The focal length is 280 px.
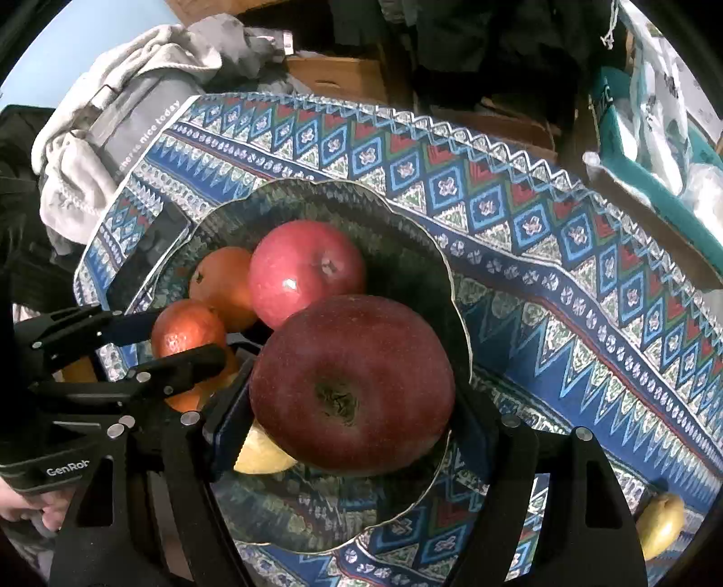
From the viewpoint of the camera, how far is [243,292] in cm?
17.0

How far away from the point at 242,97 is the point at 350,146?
0.660ft

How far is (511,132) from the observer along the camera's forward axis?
0.44m

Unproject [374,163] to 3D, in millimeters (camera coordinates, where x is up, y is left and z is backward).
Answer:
(106, -20, -212)

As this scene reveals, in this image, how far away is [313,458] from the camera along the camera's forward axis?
0.07 metres

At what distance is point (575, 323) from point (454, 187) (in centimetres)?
12.8

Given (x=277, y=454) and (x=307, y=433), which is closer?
(x=307, y=433)

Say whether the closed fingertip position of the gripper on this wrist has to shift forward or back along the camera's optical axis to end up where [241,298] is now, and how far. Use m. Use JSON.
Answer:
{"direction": "forward", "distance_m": 0.041}

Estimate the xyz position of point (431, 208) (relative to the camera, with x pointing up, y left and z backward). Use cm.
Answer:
(6.1, -6.0, -19.1)

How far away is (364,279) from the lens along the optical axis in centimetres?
16.0

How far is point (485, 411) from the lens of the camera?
2.93 inches

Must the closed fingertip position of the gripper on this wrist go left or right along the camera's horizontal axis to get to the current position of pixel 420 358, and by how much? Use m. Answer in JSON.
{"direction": "right", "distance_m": 0.019}

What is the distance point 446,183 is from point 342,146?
98mm

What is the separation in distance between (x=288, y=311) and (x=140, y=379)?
0.271 ft

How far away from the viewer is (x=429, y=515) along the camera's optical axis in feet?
0.38

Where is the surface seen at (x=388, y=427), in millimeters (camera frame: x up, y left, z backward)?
(-36, -10, -68)

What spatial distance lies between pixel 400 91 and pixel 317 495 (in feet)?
2.60

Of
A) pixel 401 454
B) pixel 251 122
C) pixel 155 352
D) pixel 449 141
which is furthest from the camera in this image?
pixel 251 122

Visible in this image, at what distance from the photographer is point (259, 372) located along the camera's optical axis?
85mm

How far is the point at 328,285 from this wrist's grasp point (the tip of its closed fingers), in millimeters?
44

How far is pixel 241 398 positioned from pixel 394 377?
0.05 meters

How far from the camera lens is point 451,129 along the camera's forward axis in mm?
191

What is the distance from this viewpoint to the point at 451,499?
11.5 centimetres

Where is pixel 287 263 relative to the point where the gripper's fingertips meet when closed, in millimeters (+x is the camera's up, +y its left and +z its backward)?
(51, 33, -10)

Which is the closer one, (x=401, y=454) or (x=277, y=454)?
(x=401, y=454)

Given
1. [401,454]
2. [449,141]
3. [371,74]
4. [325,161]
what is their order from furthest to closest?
[371,74], [325,161], [449,141], [401,454]

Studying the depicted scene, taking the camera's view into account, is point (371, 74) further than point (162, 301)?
Yes
